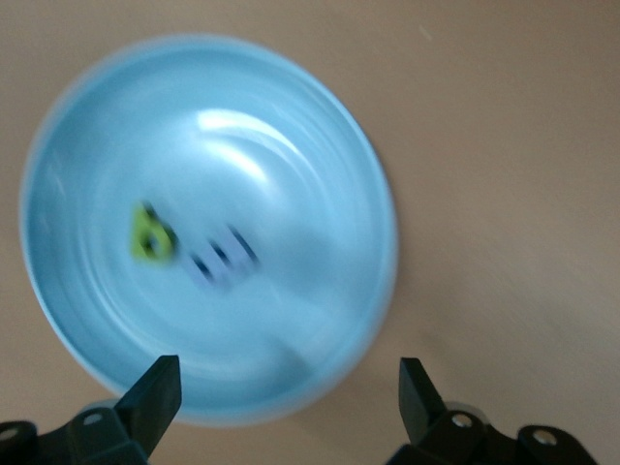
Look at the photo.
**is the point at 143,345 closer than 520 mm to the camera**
Yep.

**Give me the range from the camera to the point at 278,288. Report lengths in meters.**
0.214 m.

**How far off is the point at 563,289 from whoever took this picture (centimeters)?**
20.5 cm.

